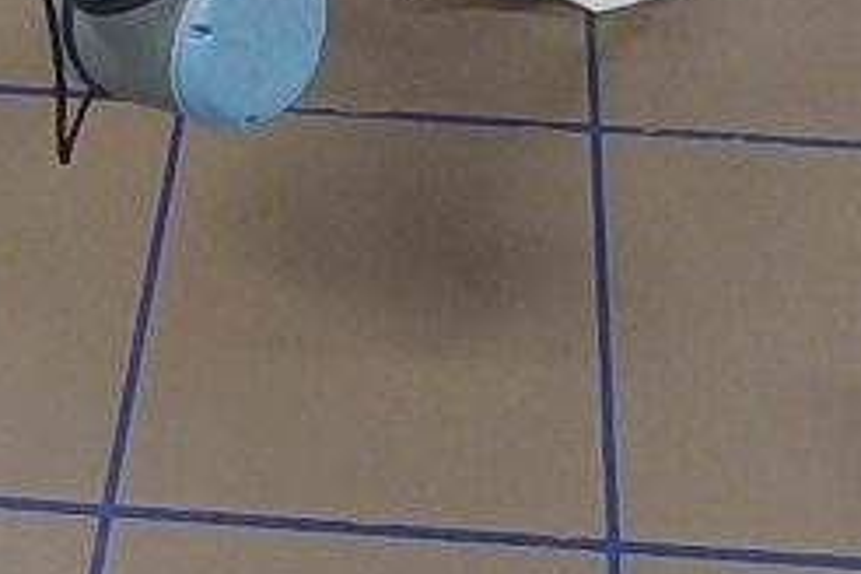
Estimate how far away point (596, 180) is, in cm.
120.4
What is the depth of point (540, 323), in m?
1.121
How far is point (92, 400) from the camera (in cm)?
107.9
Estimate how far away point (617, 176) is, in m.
1.210
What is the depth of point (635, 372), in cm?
109.2
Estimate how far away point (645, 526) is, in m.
1.015
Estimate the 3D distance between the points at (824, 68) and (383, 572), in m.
0.667
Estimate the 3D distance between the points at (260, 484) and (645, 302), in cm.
36.9
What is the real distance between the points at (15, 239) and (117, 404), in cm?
19.1
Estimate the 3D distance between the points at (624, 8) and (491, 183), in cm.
25.9
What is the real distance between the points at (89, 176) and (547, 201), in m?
0.427
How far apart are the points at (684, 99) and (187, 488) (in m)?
0.602
